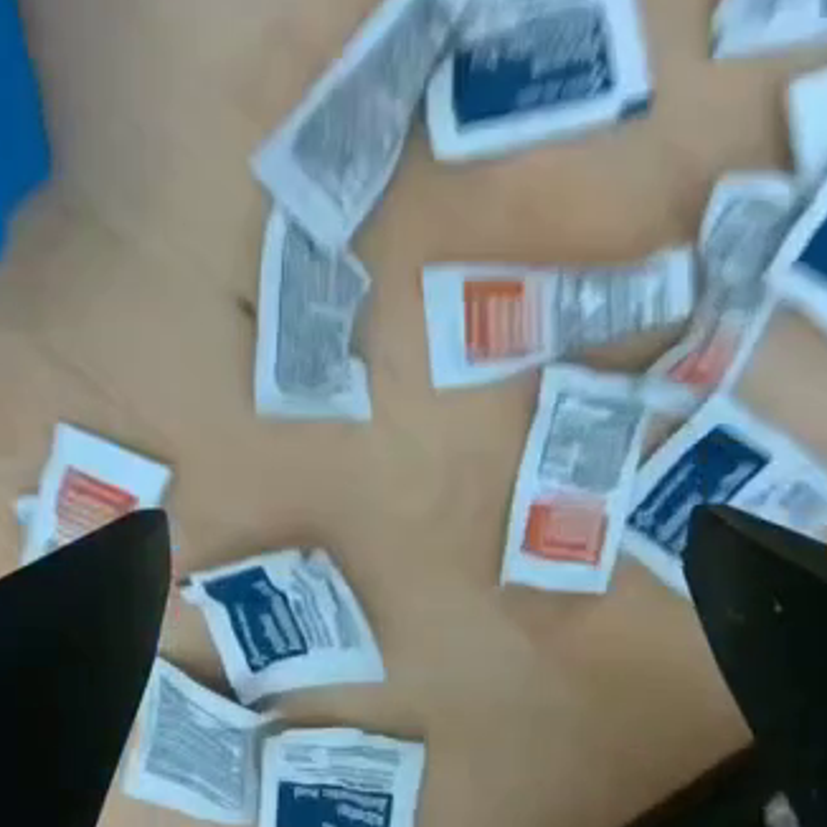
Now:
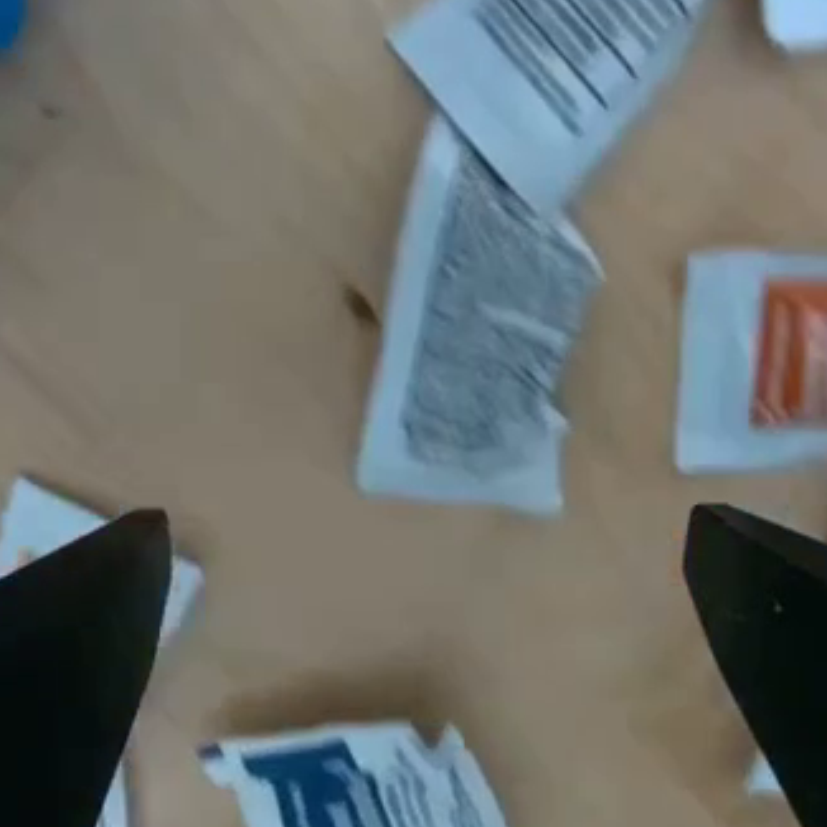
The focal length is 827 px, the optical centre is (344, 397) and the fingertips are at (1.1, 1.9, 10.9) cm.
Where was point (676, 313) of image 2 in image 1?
[419, 301]
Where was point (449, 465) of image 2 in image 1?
[303, 395]
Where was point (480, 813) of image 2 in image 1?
[349, 609]
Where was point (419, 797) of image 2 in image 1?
[313, 605]
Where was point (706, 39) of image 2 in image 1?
[406, 157]
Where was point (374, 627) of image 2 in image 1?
[273, 495]
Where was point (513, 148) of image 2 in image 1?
[314, 218]
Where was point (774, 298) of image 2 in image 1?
[470, 290]
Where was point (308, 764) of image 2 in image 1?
[244, 586]
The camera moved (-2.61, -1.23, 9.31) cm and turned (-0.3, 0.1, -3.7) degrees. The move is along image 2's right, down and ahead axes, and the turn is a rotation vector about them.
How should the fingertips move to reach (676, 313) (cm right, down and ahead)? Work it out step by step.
Same point in image 1: (419, 301)
Lens distortion: small
Corrected for the turn = (419, 301) rotated by (0.3, -0.1, 3.7) degrees = (424, 302)
Disparity in x = 424 - 676 = -252 px
Pixels from centre = 424 - 344 = 80 px
Depth = (focal length · move right - pixels from centre · move ahead) / disparity = (827 · (-2.61) - 80 · 9.31) / (-252) = (-2158.47 - 744.8) / (-252) = -2903.27 / (-252) = 11.5 cm
Right of the camera = (x - centre x) · depth / focal length = (676 - 344) · 11.5 / 827 = 4.6 cm
Down from the camera = (y - centre y) · depth / focal length = (313 - 397) · 11.5 / 827 = -1.2 cm
Offset = (right, down, depth) - fingertips = (4.6, -1.2, 11.5) - (1.1, 1.9, 10.9) = (3.5, -3.1, 0.6) cm
Would the fingertips close on that exact spot? no
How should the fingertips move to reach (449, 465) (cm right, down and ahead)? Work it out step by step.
Same point in image 1: (303, 395)
Lens distortion: small
Corrected for the turn = (303, 395) rotated by (0.3, -0.1, 3.7) degrees = (302, 388)
Disparity in x = 302 - 449 = -147 px
Pixels from centre = 302 - 344 = -42 px
Depth = (focal length · move right - pixels from centre · move ahead) / disparity = (827 · (-2.61) - (-42) · 9.31) / (-147) = (-2158.47 - (-391.02)) / (-147) = -1767.45 / (-147) = 12.0 cm
Right of the camera = (x - centre x) · depth / focal length = (449 - 344) · 12.0 / 827 = 1.5 cm
Down from the camera = (y - centre y) · depth / focal length = (465 - 397) · 12.0 / 827 = 1.0 cm
Offset = (right, down, depth) - fingertips = (1.5, 1.0, 12.0) - (1.1, 1.9, 10.9) = (0.4, -0.9, 1.1) cm
Would the fingertips close on that exact spot? maybe
